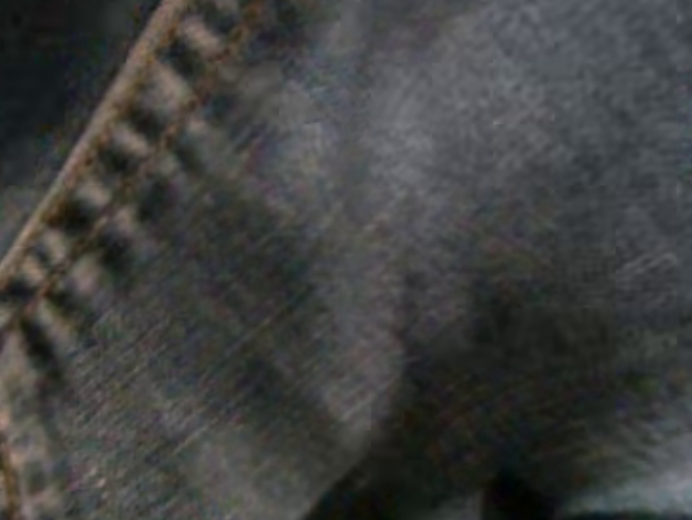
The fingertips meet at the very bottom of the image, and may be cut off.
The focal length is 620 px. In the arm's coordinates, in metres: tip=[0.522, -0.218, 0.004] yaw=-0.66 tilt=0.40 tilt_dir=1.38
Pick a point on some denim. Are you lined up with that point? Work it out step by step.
Denim: pixel (587, 228)
Spot straight below the gripper: (425, 510)
Gap right in the image ≈ 0.023 m
Gap up in the image ≈ 0.043 m
Image right, in the arm's axes = (cos(yaw), sin(yaw)) = (cos(-0.66), sin(-0.66)) = (0.790, -0.613)
Image up, in the arm's axes = (-sin(yaw), cos(yaw)) = (0.613, 0.790)
Move = gap right × image right + gap up × image up = 0.023 × (0.790, -0.613) + 0.043 × (0.613, 0.790) = (0.045, 0.020) m
Goal = tip + move = (0.522, -0.218) + (0.045, 0.020) = (0.567, -0.198) m
Length of the move = √(0.045² + 0.020²) = 0.049 m
Lined up (within 0.02 m)? 0.049 ≥ 0.02, so no
